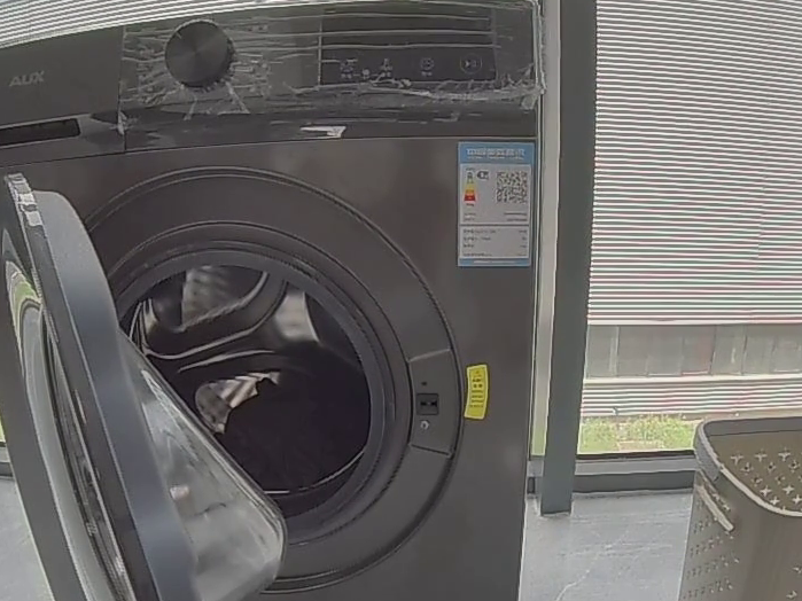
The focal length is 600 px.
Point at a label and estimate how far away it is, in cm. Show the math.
Pixel: (491, 171)
Opposite edges: (497, 141), (497, 265)
Span in the image = 265 − 141 = 124 px
Physical span ≈ 10.8 cm
Depth = focal length × physical span ÷ span in the image = 600 × 10.8 ÷ 124 = 52.3 cm
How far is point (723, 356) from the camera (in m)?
1.219
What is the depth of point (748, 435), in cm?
77.7
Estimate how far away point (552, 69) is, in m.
0.981
